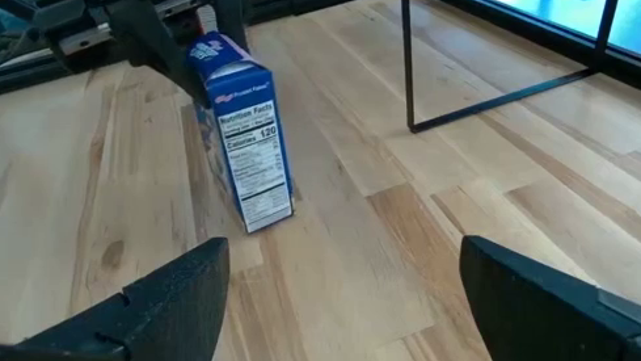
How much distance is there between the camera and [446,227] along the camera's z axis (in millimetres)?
298

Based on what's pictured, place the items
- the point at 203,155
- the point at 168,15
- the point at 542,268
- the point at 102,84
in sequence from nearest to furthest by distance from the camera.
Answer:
the point at 542,268
the point at 168,15
the point at 203,155
the point at 102,84

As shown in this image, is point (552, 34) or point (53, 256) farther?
point (552, 34)

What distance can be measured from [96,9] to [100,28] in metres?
0.014

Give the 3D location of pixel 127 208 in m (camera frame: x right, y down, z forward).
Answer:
(-0.170, 0.024, 0.369)

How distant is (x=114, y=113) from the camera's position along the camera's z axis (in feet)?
1.705

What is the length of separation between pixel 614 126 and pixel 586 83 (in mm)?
75

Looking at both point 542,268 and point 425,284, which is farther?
point 425,284

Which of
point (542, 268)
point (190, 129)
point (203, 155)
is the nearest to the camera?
point (542, 268)

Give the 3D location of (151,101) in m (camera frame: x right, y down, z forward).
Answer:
(-0.214, -0.099, 0.530)

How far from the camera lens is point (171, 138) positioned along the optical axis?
1.483ft

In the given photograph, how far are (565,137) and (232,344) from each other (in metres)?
0.305

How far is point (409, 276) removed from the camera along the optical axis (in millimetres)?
271

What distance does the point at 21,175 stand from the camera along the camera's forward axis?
0.439 m

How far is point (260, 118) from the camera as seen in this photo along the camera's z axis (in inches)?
10.44

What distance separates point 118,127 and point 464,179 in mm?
386

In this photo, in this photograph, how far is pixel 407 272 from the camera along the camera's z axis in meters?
0.273

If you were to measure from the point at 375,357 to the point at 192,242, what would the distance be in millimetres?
165

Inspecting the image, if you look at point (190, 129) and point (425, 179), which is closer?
point (425, 179)

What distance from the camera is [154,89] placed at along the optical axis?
0.558 m

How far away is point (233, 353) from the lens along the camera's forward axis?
0.809ft

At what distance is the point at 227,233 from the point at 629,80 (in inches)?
15.26

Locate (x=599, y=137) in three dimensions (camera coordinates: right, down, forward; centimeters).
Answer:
(22.6, -3.5, 34.8)
